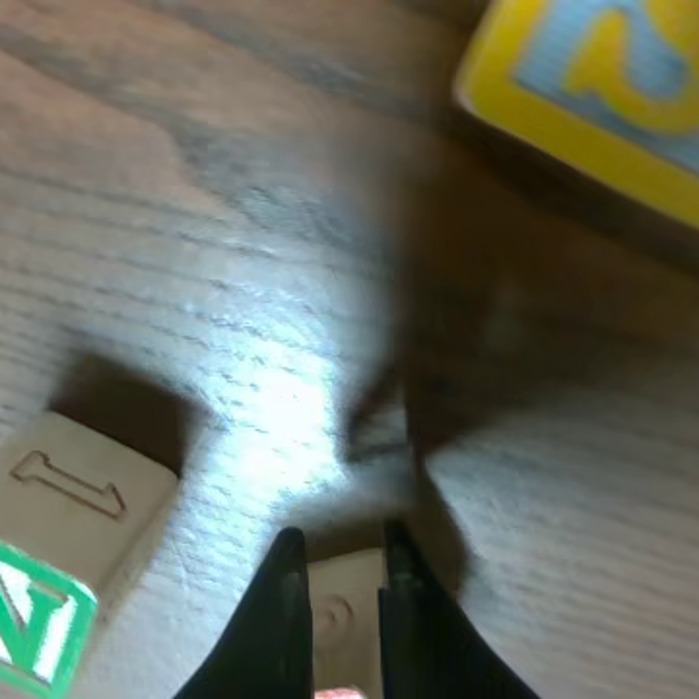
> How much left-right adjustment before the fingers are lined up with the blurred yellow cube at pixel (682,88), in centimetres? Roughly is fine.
Something like 3 centimetres to the right.
